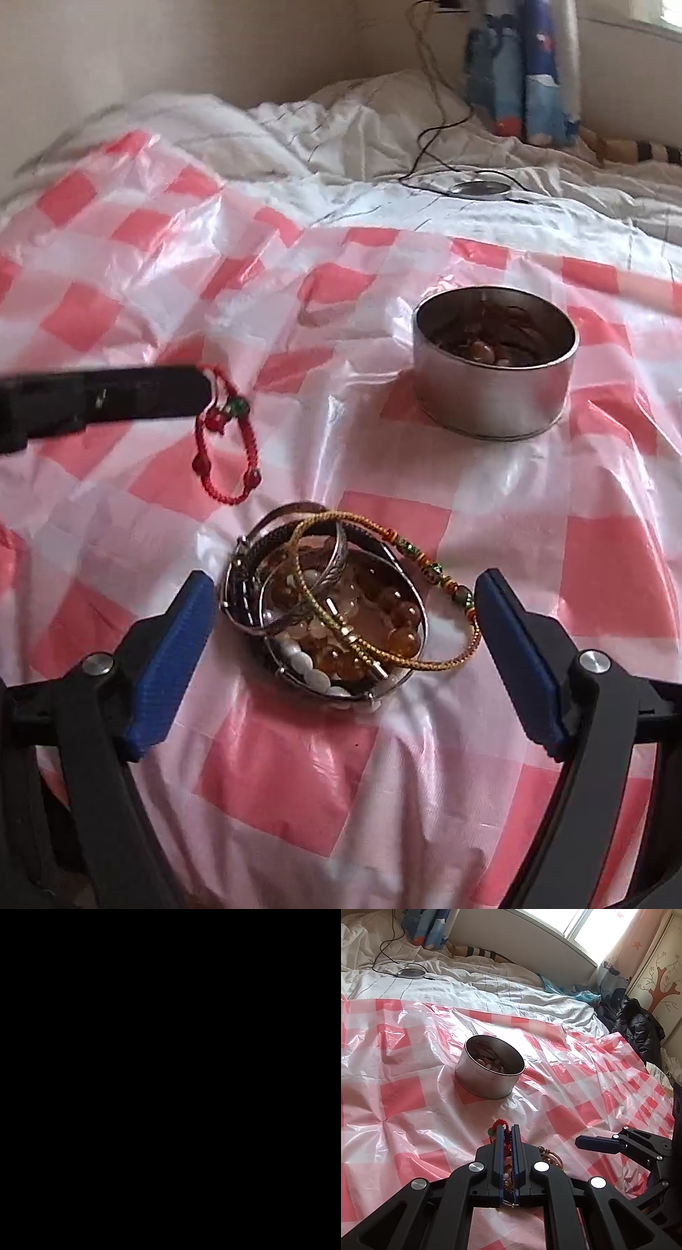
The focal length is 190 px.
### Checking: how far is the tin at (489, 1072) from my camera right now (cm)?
Approximately 23.6 centimetres

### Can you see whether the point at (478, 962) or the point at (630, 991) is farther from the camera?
The point at (630, 991)

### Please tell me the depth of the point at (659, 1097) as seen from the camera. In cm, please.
Approximately 59.3 centimetres

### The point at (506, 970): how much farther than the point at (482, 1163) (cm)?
Approximately 80.1 centimetres

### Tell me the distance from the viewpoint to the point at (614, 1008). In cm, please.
Approximately 123.8 centimetres

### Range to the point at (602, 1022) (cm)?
Approximately 108.3 centimetres

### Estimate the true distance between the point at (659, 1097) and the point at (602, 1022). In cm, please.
Approximately 66.8 centimetres

